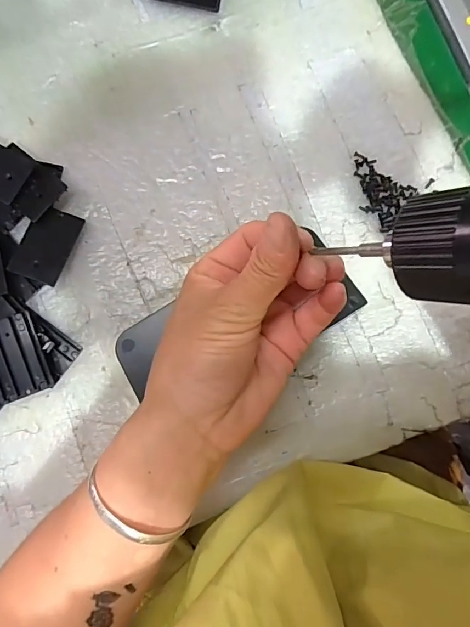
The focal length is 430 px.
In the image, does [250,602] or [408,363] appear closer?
[250,602]

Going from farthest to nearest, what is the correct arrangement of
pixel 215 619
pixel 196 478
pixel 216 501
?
pixel 216 501
pixel 196 478
pixel 215 619

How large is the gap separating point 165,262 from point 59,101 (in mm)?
153

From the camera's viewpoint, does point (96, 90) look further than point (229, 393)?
Yes

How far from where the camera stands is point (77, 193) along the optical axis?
1.054 feet

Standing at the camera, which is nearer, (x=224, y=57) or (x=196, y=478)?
(x=196, y=478)

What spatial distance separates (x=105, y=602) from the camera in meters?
0.208

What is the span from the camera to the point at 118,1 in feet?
1.125

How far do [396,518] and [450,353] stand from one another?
125 millimetres

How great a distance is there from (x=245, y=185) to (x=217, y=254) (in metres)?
0.131

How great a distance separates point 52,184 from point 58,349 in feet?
0.394

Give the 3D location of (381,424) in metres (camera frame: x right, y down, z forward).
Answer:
(0.102, 0.077, 0.303)

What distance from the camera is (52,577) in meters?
0.204

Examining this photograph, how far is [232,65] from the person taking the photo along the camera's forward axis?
33.5 cm

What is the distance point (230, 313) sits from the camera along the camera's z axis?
0.181 m

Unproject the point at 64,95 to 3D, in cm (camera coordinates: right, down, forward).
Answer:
(-13.2, -17.0, 33.1)

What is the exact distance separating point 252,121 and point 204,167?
5.0cm

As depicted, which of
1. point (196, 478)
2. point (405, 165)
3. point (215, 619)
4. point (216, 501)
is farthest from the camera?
point (405, 165)

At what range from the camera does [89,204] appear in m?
0.320

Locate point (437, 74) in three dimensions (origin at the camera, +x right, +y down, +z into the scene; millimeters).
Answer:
(159, -188, 344)

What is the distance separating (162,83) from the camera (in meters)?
0.334

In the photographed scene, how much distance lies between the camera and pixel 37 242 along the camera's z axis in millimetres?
308

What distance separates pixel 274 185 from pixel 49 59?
202 millimetres
